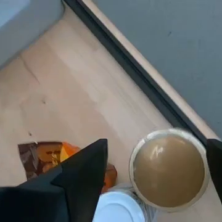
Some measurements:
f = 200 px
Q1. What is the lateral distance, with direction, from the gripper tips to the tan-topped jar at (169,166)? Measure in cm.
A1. 1.2 cm to the right

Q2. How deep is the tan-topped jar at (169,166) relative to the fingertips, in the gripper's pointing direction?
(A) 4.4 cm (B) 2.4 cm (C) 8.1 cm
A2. B

